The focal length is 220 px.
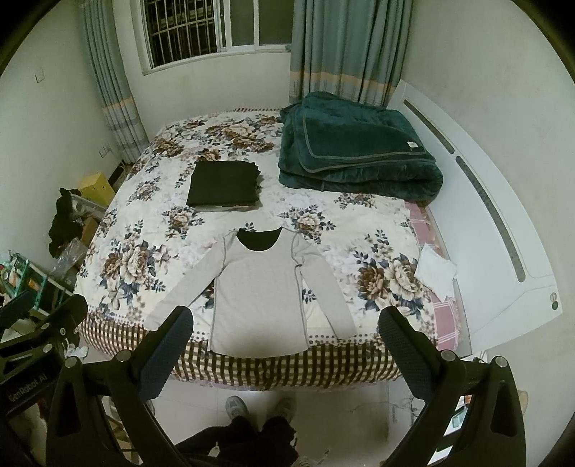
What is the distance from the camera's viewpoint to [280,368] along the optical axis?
13.91 inches

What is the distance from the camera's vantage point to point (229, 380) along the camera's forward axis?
34.3cm

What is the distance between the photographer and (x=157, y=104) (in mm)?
1345

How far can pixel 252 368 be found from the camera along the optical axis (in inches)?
13.79

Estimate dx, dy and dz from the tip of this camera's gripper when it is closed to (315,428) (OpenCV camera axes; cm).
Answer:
(14.3, 80.3, 62.8)

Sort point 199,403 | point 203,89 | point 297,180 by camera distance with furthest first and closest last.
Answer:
point 203,89
point 199,403
point 297,180

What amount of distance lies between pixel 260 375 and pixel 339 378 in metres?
0.15

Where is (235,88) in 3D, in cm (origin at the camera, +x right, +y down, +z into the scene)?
(-35.3, -113.5, 129.4)

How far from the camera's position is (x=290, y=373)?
0.35m

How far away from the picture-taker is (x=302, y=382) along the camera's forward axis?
349mm

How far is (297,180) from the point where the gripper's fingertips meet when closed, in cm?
50.4

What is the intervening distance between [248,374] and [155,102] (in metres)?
1.98

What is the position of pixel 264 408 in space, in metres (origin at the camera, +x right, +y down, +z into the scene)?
(-0.086, 0.730, 0.798)

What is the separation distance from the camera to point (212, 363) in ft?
1.14

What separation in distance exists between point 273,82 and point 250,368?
1.63 metres

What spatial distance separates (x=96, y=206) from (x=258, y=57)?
1.55 metres

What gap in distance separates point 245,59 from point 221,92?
324 millimetres

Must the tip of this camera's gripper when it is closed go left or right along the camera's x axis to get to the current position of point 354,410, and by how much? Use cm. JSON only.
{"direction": "right", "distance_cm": 33.4}

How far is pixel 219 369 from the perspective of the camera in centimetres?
34.3

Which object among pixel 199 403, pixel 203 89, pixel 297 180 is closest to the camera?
pixel 297 180

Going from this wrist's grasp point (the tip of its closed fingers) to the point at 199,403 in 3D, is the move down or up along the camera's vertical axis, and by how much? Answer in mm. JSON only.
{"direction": "down", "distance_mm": 719}

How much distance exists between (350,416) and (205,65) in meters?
2.28

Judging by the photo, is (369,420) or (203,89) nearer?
(369,420)

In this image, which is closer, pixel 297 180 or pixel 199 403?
pixel 297 180

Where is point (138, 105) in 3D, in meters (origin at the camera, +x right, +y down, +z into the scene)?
(-1.247, -1.199, 1.317)

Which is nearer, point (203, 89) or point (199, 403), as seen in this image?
point (199, 403)

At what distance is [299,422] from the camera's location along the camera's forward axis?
77.1cm
